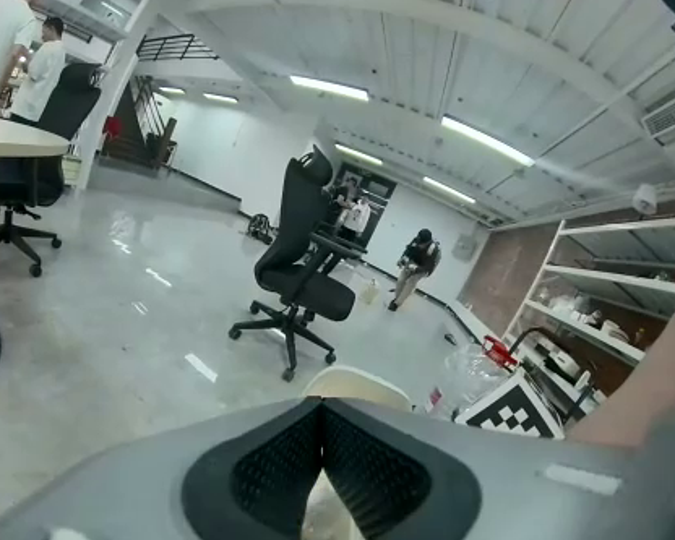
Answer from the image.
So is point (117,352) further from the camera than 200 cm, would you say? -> No
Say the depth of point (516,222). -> Close to 461 cm.
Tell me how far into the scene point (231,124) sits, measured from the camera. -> I'd estimate 481 cm.
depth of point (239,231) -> I'd say 385 cm.
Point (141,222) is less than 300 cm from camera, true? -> Yes
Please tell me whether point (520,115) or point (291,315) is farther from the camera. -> I think point (520,115).
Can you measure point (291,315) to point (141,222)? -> It's about 208 cm.
